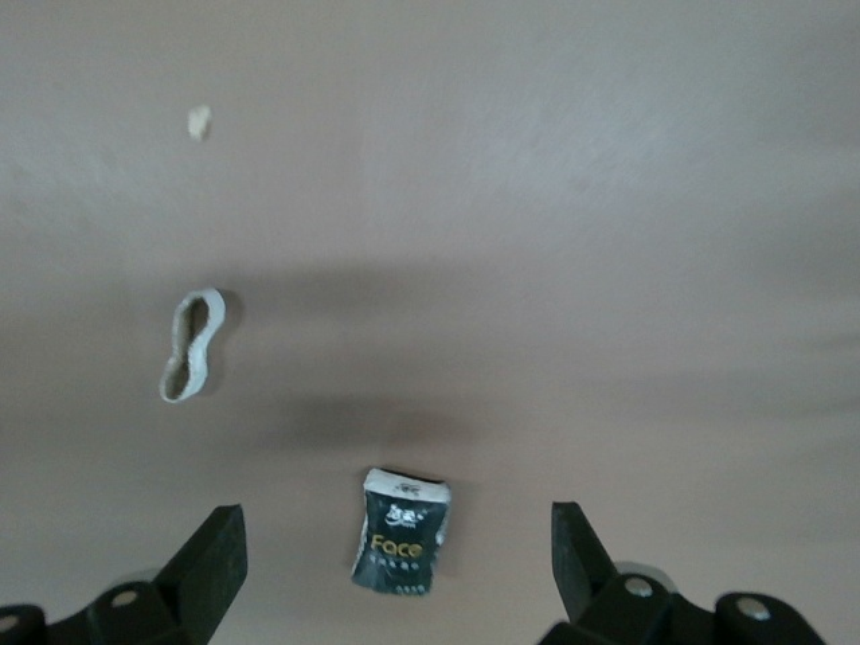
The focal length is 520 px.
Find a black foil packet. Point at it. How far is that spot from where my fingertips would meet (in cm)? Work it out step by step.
Where the fingertips would meet: pixel (399, 513), depth ≈ 16.4 cm
Black foil packet: pixel (401, 531), depth ≈ 32.3 cm
Forward = object depth - fingertip depth = 32.3 - 16.4 = 15.9 cm
Right of the fingertips ≈ -0.9 cm
Down from the fingertips ≈ 6.9 cm
Straight-line distance = √(forward² + right² + down²) = √(15.9² + (-0.9)² + 6.9²) = 17.4 cm
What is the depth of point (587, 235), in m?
0.305
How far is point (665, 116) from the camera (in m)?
0.289
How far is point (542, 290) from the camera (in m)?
0.313
